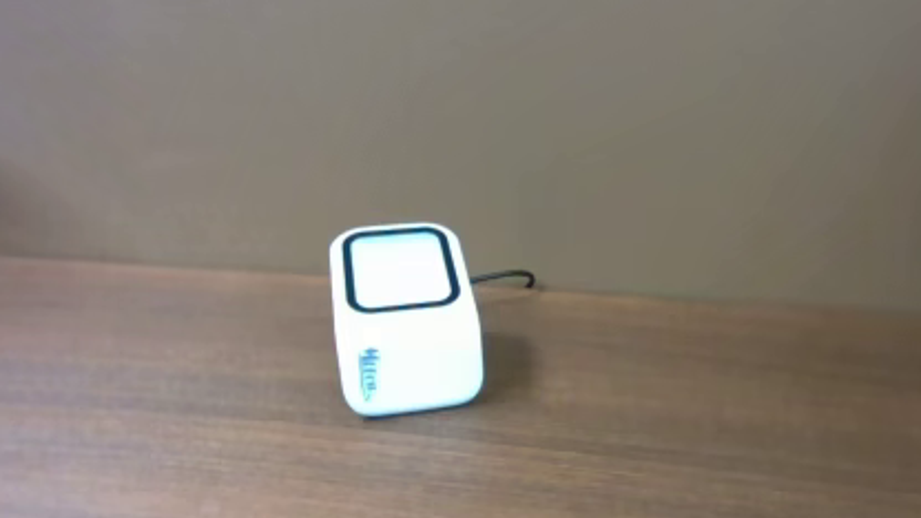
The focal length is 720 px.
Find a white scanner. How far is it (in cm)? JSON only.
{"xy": [406, 308], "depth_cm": 45.8}
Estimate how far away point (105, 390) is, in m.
0.48
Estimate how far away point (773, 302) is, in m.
0.61
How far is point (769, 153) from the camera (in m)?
0.56
